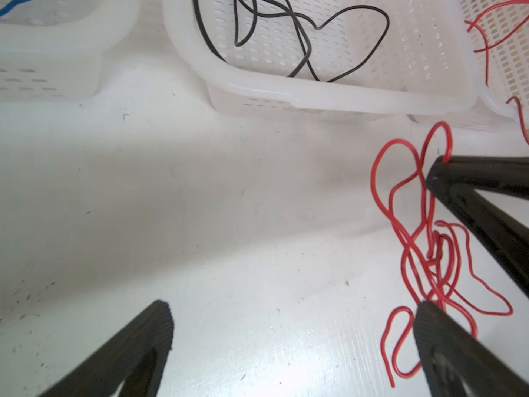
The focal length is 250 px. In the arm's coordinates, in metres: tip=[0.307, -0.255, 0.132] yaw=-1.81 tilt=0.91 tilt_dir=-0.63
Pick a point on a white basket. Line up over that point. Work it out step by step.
White basket: at (31, 54)
Spot straight below the gripper: (224, 294)
Error right in the image: about -0.103 m
Error up in the image: about 0.087 m
Image right, in the arm's axes = (cos(yaw), sin(yaw)) = (cos(-1.81), sin(-1.81)) = (-0.237, -0.972)
Image up, in the arm's axes = (-sin(yaw), cos(yaw)) = (0.972, -0.237)
Move = error right * image right + error up * image up = -0.103 * (-0.237, -0.972) + 0.087 * (0.972, -0.237) = (0.109, 0.079) m
Target = tip + move = (0.307, -0.255) + (0.109, 0.079) = (0.416, -0.176) m
Distance to move = sqrt(0.109^2 + 0.079^2) = 0.135 m
Lined up before the move (within 0.02 m)? 0.135 >= 0.02, so no
